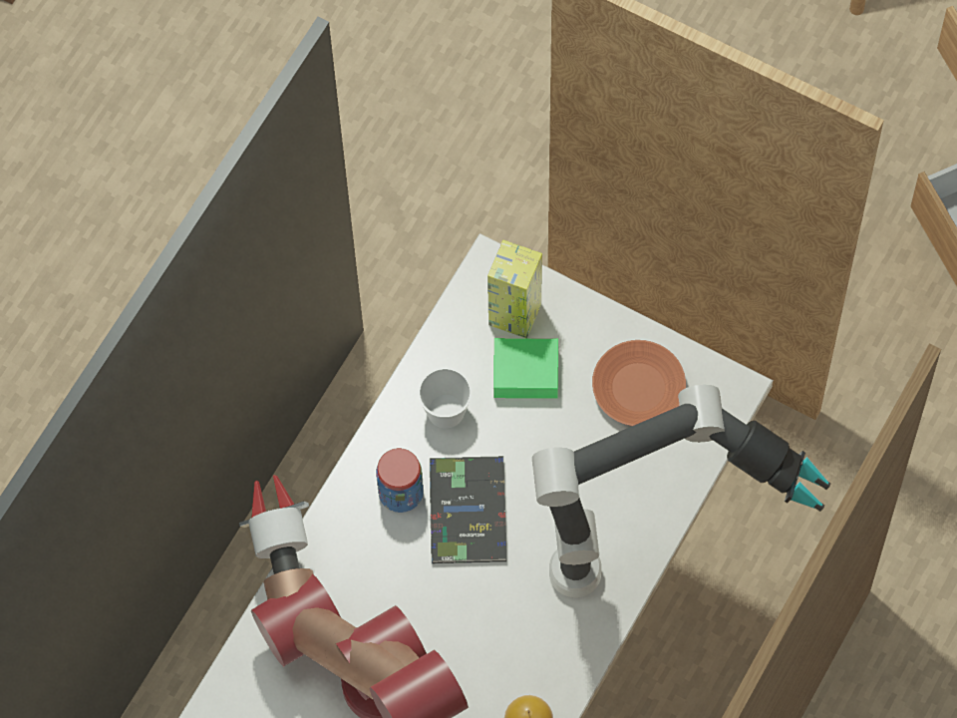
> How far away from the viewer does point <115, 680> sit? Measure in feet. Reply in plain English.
I'd say 18.2 feet.
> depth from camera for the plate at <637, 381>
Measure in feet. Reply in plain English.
Estimated at 17.0 feet.
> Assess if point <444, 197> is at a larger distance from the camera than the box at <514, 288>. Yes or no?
yes
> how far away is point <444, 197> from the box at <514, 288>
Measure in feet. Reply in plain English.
About 3.5 feet.
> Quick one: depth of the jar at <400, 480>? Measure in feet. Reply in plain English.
I'd estimate 16.4 feet.
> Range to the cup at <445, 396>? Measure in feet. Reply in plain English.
The depth is 17.0 feet.
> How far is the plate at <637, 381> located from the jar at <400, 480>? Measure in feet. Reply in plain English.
1.4 feet
